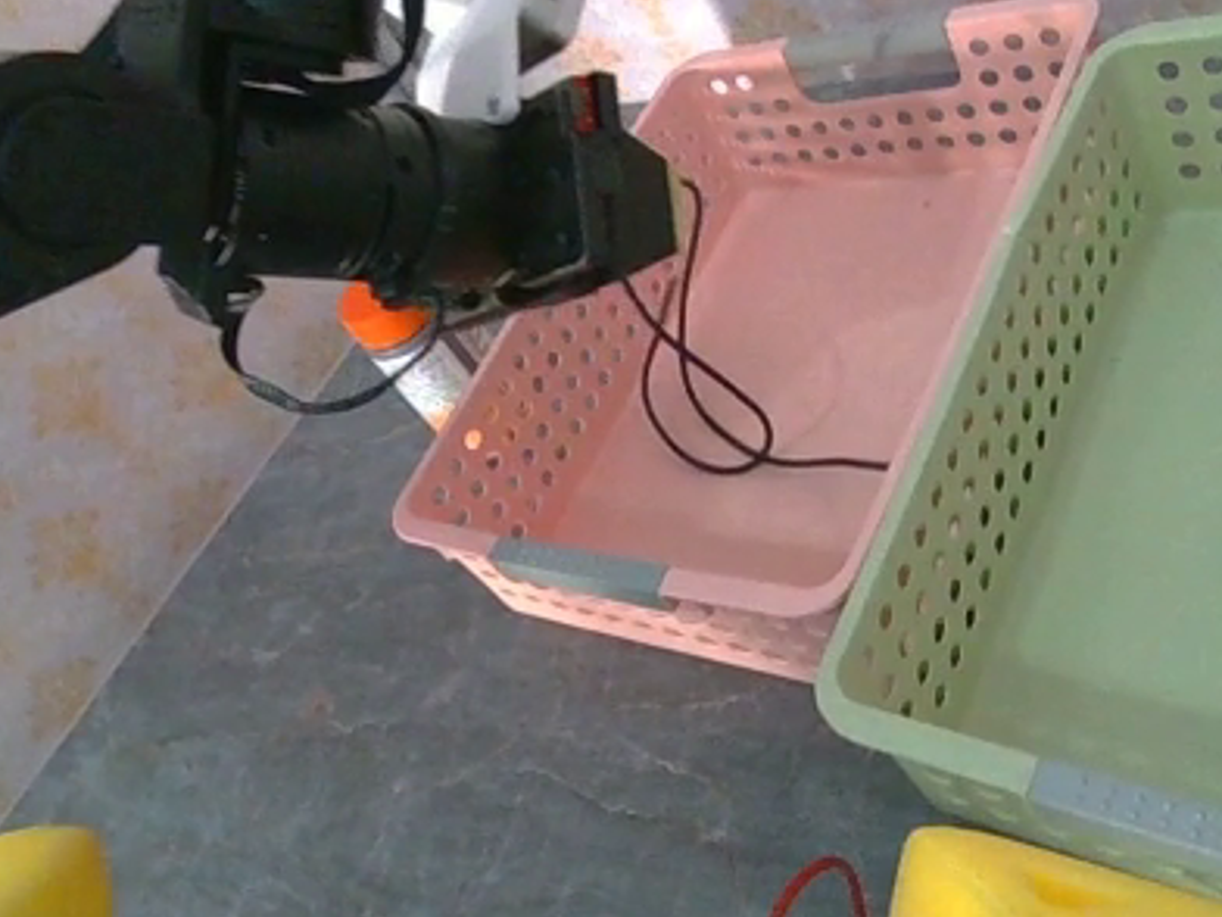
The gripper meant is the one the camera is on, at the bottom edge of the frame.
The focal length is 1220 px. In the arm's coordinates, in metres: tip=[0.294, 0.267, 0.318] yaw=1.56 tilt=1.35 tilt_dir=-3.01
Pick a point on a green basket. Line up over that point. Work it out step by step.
Green basket: pixel (1052, 653)
Spot straight below the gripper: below the image
Error right in the image ≈ 0.031 m
Error up in the image ≈ 0.203 m
Image right, in the arm's axes = (cos(yaw), sin(yaw)) = (cos(1.56), sin(1.56)) = (0.011, 1.000)
Image up, in the arm's axes = (-sin(yaw), cos(yaw)) = (-1.000, 0.011)
Move = error right · image right + error up · image up = 0.031 · (0.011, 1.000) + 0.203 · (-1.000, 0.011) = (-0.203, 0.033) m
Goal = tip + move = (0.294, 0.267) + (-0.203, 0.033) = (0.091, 0.300) m
Distance to move = √((-0.203)² + 0.033²) = 0.206 m
Lined up before the move (within 0.02 m)? 0.206 ≥ 0.02, so no
